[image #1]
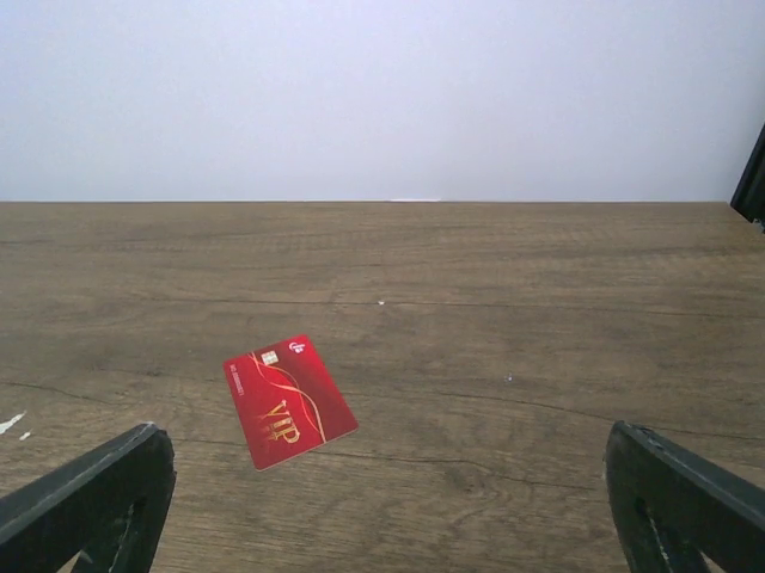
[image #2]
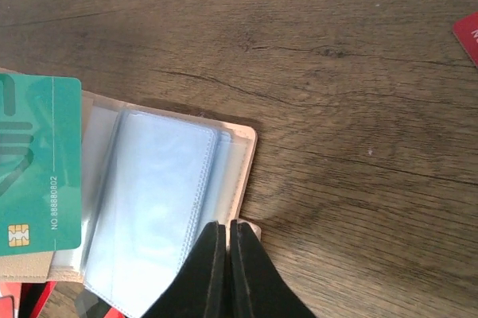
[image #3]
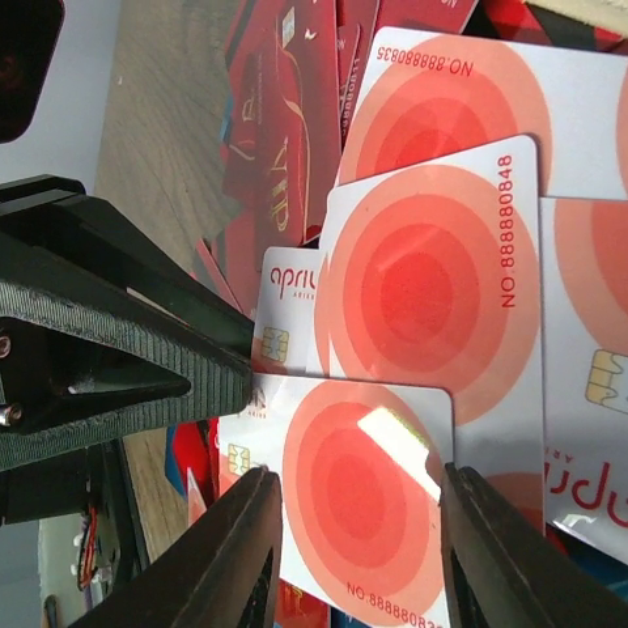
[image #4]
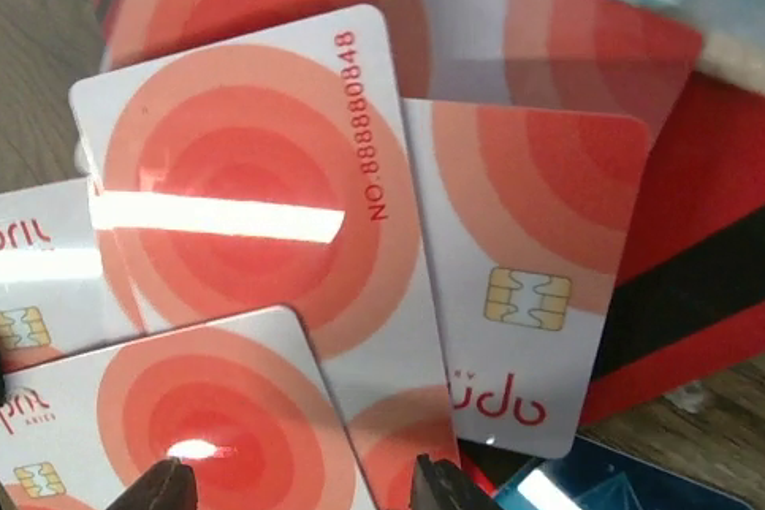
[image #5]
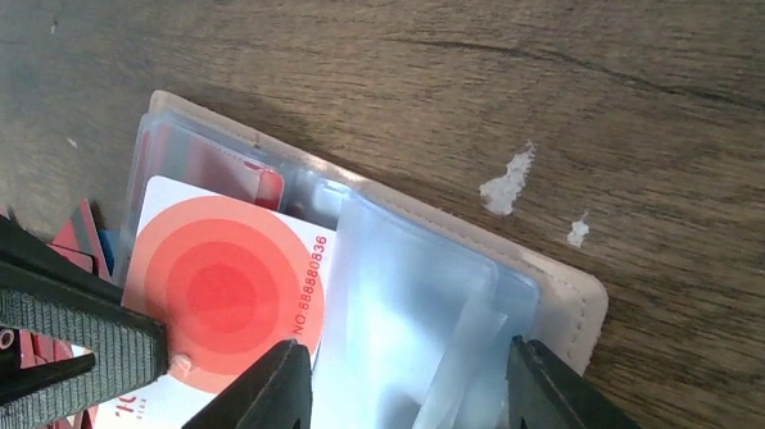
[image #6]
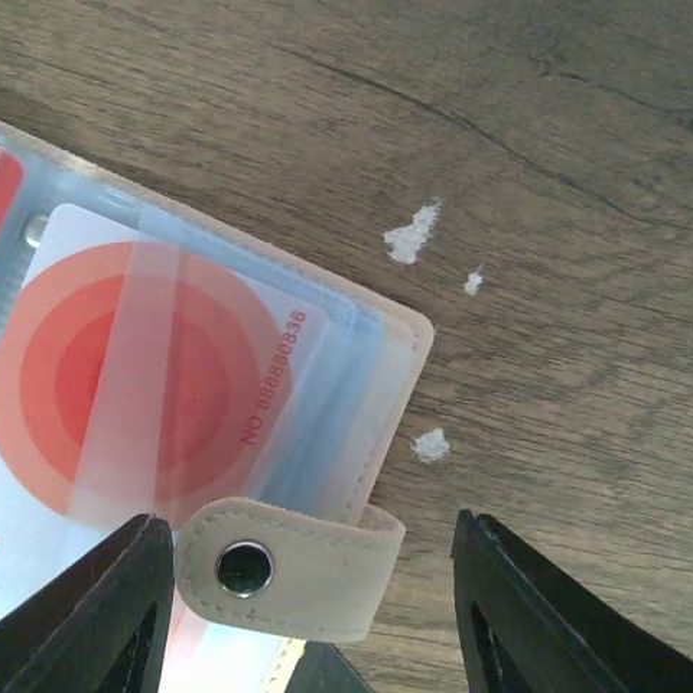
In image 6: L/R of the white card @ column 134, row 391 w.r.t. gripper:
left
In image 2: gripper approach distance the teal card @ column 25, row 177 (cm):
4.5
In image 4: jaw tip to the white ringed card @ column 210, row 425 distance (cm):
3.0
